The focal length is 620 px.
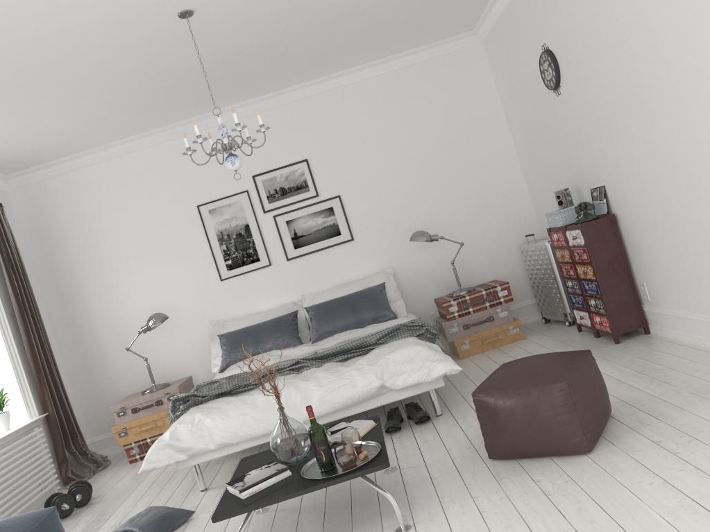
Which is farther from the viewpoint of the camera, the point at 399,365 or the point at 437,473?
the point at 399,365

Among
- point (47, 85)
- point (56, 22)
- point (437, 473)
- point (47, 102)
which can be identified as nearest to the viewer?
point (437, 473)

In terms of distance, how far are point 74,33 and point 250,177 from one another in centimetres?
268

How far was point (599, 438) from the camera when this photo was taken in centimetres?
302

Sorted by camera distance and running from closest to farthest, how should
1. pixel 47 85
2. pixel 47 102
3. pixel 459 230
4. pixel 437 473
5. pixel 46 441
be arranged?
pixel 437 473 < pixel 47 85 < pixel 47 102 < pixel 46 441 < pixel 459 230

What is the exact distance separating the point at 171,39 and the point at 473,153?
3.27 metres

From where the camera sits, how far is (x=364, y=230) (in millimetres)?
6344

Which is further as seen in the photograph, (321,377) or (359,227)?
(359,227)

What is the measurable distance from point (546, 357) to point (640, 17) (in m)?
2.02

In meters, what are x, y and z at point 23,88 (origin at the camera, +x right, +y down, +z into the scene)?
(-2.32, -1.25, 4.31)

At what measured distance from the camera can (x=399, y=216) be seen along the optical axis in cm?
635

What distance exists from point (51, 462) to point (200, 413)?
2.15 metres

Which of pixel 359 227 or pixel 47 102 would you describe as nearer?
pixel 47 102

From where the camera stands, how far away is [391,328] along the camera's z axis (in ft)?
14.6

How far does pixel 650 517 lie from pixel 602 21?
120 inches

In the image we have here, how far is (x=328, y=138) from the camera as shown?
6.32 meters

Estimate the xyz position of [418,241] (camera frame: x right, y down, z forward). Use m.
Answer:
(0.60, -0.23, 5.79)

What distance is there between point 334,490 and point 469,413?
1.10 m

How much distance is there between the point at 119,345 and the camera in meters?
6.32

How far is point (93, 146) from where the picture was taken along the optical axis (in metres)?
6.15

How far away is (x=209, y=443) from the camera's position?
400cm

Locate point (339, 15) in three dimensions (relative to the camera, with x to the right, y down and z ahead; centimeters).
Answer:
(-12, -195, 478)

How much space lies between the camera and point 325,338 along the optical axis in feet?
18.6
